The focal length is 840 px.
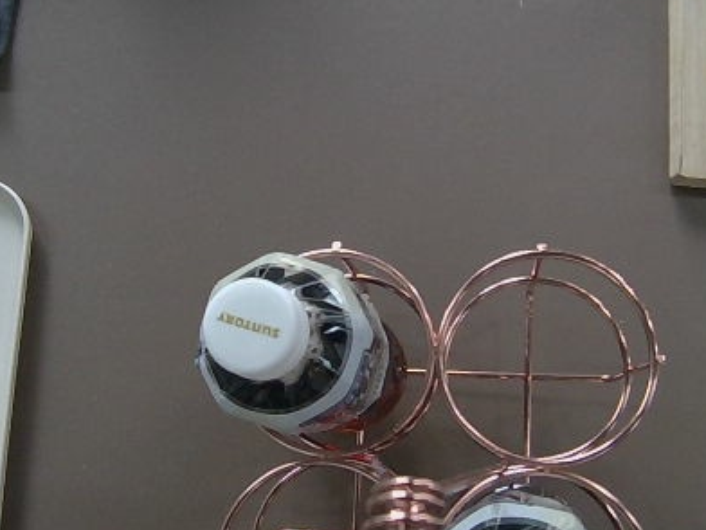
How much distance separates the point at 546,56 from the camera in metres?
0.516

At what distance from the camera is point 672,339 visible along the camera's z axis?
0.476 m

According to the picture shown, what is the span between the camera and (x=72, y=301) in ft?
1.587

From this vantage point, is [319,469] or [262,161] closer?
[319,469]

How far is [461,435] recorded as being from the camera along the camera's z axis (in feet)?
1.520

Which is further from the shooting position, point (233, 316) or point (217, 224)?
point (217, 224)

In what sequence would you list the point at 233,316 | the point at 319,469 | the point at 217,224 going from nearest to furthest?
the point at 233,316
the point at 319,469
the point at 217,224

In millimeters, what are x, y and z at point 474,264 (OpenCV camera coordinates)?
(70, 0, 487)

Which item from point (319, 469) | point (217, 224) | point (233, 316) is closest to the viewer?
point (233, 316)

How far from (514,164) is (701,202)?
110 mm

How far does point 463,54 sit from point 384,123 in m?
0.065

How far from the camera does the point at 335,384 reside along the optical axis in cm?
28.9

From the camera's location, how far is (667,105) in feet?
1.664

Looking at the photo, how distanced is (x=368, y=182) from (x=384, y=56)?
0.081 m

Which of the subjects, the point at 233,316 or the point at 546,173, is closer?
the point at 233,316

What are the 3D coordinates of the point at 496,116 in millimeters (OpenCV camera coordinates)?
(85, -89, 507)

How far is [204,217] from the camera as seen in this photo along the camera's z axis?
49.5 cm

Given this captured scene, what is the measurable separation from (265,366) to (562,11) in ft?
1.145

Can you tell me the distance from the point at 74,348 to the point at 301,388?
23.7cm

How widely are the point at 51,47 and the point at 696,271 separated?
40.9cm

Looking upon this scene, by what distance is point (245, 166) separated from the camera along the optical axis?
502 mm

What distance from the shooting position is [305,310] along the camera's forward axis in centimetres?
27.9

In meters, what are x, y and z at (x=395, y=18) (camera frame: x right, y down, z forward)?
(0.026, -0.151, 0.522)
